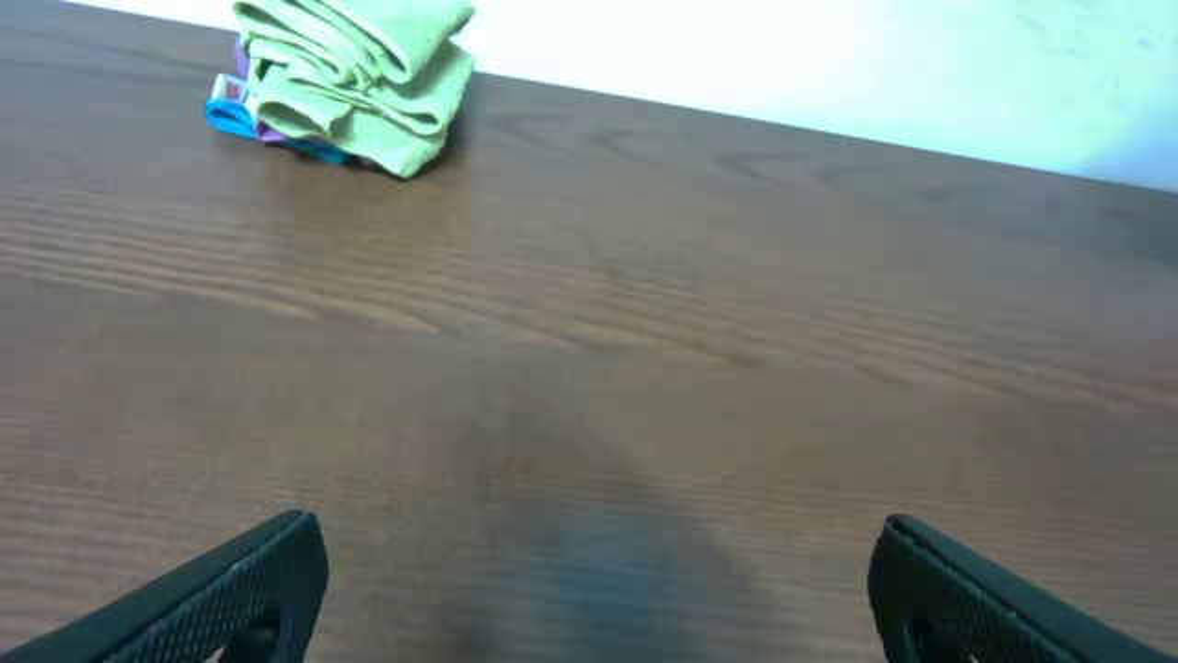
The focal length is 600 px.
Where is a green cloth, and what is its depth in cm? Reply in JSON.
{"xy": [361, 70], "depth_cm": 36.2}
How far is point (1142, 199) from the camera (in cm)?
63.7
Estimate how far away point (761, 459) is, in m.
0.293
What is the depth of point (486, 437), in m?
0.274
